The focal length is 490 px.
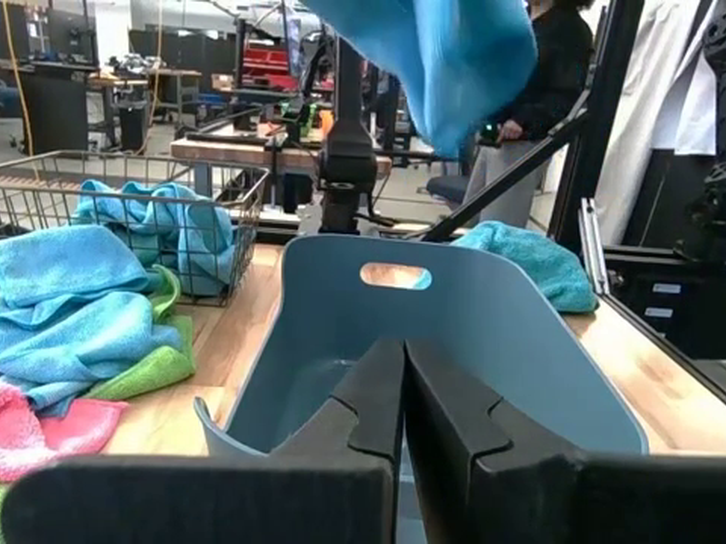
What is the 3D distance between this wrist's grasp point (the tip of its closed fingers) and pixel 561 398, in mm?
205

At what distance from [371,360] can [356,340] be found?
361 millimetres

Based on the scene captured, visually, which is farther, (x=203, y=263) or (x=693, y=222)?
(x=693, y=222)

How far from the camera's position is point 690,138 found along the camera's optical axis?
274.5 centimetres

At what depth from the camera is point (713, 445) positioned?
392 mm

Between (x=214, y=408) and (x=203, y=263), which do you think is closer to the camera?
(x=214, y=408)

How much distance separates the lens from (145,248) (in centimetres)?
52.1

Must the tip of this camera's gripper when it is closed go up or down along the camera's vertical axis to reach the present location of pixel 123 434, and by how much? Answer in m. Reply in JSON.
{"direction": "down", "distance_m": 0.097}

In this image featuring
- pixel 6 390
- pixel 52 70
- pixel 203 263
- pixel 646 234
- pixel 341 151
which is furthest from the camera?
pixel 52 70

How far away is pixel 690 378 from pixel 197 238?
53.2 cm

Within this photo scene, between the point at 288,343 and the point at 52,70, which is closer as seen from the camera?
the point at 288,343

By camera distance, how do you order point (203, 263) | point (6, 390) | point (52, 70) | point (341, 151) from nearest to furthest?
point (6, 390)
point (203, 263)
point (341, 151)
point (52, 70)

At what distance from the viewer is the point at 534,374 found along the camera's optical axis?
32.4 cm

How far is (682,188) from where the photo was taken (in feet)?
9.39

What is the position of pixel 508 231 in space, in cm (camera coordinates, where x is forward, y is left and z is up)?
(64.5, -19.2, 5.3)

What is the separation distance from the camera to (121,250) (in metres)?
0.48

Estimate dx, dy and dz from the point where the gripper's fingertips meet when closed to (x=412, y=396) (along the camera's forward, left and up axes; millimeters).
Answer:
(-19, 1, -3)

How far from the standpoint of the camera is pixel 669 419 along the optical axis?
42.1 centimetres

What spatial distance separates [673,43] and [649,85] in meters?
0.28

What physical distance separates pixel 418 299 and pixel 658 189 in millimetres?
3318

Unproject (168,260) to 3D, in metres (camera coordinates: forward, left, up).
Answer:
(0.534, 0.213, 0.012)

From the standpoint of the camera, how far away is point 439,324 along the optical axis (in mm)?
440

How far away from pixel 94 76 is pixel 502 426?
230.25 inches

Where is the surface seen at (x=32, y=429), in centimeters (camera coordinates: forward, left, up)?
(31.1, 21.3, -10.2)

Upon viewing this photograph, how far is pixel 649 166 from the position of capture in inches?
129.80

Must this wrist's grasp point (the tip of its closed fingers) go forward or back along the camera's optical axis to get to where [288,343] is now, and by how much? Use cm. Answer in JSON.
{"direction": "forward", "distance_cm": 28.9}

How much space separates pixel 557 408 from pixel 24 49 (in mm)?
6080
